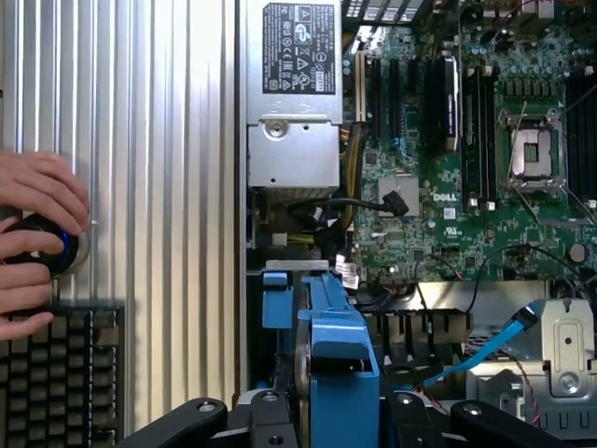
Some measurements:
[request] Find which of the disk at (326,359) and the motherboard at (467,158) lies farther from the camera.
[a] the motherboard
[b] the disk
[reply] a
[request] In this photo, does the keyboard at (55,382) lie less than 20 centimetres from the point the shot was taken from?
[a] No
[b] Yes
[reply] a
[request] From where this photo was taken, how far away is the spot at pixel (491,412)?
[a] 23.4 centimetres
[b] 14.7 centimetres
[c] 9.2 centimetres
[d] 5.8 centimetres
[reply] c
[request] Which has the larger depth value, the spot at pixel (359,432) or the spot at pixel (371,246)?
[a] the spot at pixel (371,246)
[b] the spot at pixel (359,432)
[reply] a
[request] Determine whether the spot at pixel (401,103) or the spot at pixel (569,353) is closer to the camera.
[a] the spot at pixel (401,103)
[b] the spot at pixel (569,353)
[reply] b
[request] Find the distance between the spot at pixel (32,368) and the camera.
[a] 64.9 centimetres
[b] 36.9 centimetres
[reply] b
